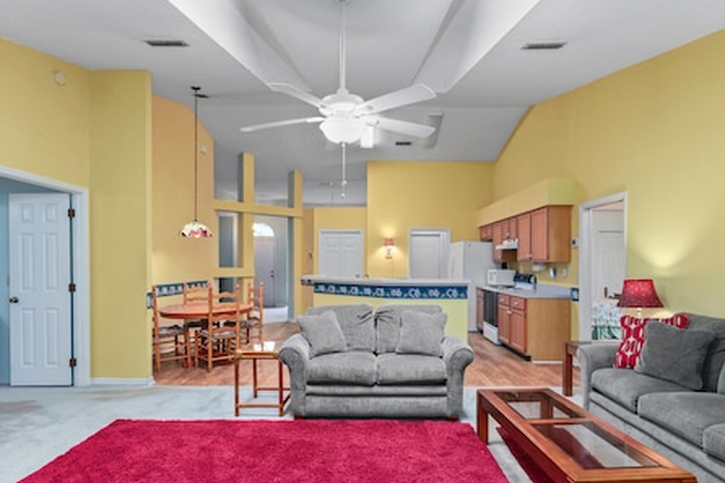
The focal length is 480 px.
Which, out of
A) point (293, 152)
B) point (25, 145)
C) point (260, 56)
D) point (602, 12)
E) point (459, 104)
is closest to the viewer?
point (602, 12)

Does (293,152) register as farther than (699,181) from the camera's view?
Yes

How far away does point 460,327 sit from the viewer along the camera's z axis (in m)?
5.42

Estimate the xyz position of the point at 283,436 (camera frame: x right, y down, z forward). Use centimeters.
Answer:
(-58, 146, 347)

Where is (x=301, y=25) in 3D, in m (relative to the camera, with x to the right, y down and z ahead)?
(-0.54, -1.93, 4.48)

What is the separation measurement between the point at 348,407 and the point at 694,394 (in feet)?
8.01

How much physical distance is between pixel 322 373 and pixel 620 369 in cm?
238

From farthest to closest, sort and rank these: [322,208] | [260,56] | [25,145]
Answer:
[322,208] > [260,56] > [25,145]

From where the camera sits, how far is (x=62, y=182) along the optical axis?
485cm

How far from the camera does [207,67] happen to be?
16.7 feet

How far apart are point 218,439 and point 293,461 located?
72cm

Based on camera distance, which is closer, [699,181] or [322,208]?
[699,181]

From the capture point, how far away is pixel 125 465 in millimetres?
3033

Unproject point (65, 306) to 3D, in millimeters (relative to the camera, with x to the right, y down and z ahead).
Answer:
(-3104, 697, 5071)

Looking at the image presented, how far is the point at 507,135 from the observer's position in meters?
8.23

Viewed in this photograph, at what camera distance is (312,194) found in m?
12.2

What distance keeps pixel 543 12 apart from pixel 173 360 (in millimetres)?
5754

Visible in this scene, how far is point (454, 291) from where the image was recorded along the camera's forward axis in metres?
5.40

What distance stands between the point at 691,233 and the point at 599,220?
2020 millimetres

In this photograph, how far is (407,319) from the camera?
14.1ft

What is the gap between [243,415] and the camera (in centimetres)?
402

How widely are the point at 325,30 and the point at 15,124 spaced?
2843mm

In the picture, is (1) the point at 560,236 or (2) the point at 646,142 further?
(1) the point at 560,236
